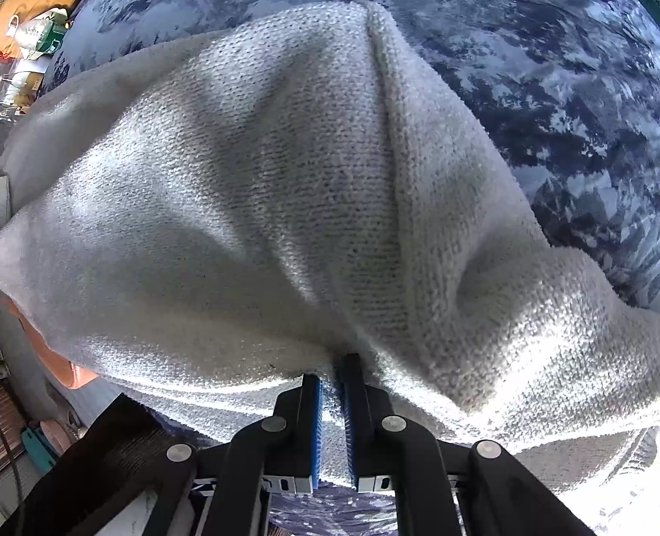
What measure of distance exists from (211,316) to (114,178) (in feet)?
0.241

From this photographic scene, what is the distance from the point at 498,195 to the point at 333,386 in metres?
0.079

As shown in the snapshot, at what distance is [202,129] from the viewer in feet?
0.280

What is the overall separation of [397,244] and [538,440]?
0.087 m

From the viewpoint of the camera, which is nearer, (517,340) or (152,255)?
(517,340)

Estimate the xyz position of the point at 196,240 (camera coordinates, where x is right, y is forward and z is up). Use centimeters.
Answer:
(-4.8, 10.4, 1.5)

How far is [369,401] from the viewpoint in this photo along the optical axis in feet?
0.246

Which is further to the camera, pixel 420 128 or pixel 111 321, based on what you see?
pixel 111 321

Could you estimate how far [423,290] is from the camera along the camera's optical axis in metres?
0.079

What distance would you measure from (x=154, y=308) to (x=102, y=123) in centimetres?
9.4

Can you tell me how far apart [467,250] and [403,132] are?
3.7cm

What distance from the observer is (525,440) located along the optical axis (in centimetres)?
8.0

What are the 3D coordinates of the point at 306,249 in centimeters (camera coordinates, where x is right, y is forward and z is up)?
(-0.6, 8.9, 1.0)

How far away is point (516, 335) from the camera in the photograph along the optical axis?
70mm

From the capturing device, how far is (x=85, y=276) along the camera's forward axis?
0.386 ft

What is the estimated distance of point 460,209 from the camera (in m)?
0.077

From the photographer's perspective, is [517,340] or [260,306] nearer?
[517,340]

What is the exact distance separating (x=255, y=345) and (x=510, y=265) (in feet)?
0.278

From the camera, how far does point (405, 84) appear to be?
69 millimetres

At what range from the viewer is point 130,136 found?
9.1 cm

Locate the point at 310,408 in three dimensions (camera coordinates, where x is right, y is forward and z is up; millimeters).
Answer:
(-4, 72, -31)
